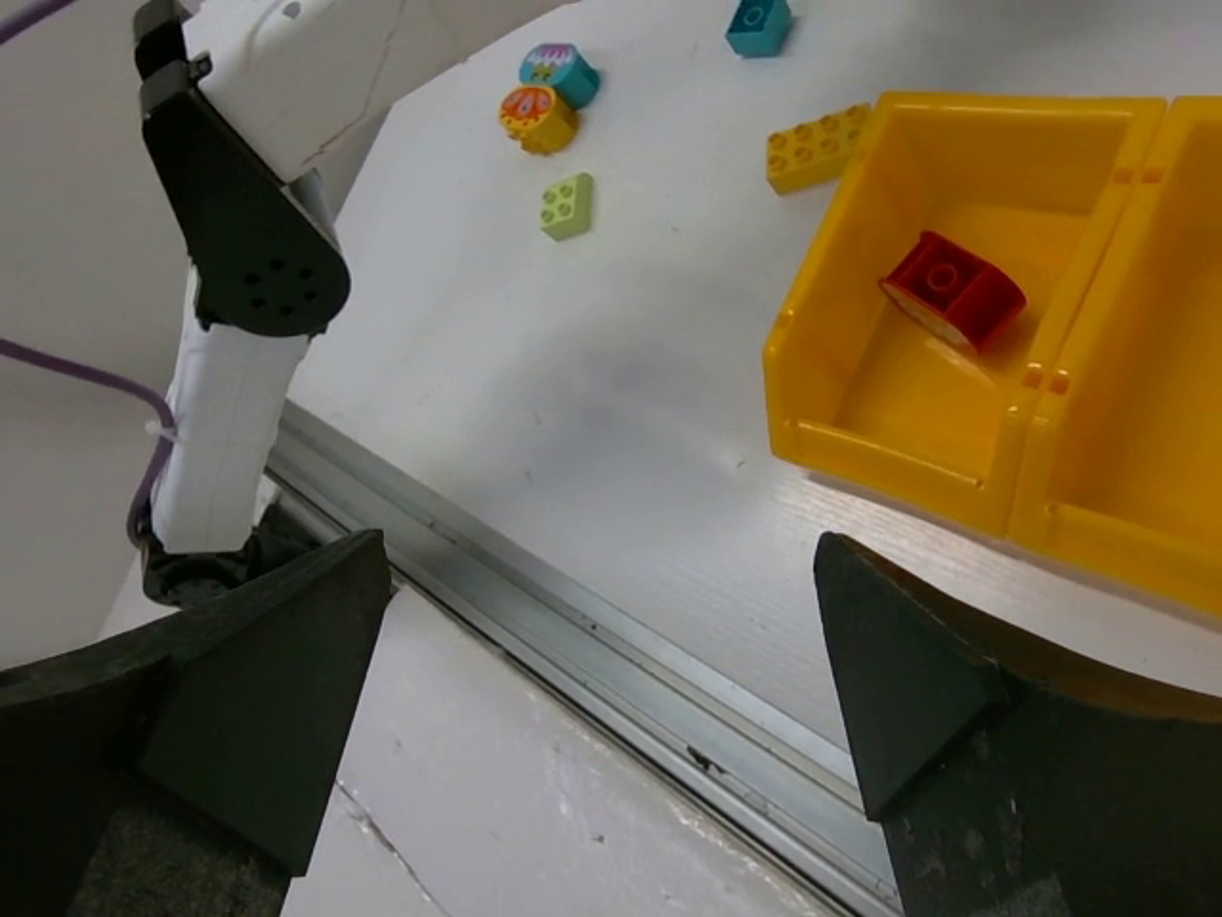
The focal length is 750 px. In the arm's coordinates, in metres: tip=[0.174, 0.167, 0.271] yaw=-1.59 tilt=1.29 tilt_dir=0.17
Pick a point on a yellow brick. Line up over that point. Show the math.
Yellow brick: at (808, 153)
Going straight down, the gripper lands at: (928, 656)
Gap right in the image ≈ -0.022 m
Gap up in the image ≈ 0.287 m
Image right, in the arm's axes = (cos(yaw), sin(yaw)) = (cos(-1.59), sin(-1.59)) = (-0.019, -1.000)
Image up, in the arm's axes = (-sin(yaw), cos(yaw)) = (1.000, -0.019)
Move = gap right × image right + gap up × image up = -0.022 × (-0.019, -1.000) + 0.287 × (1.000, -0.019) = (0.287, 0.017) m
New position = tip + move = (0.174, 0.167) + (0.287, 0.017) = (0.461, 0.184) m
Length of the move = √(0.287² + 0.017²) = 0.288 m
Already lined up (within 0.02 m)? 0.288 ≥ 0.02, so no
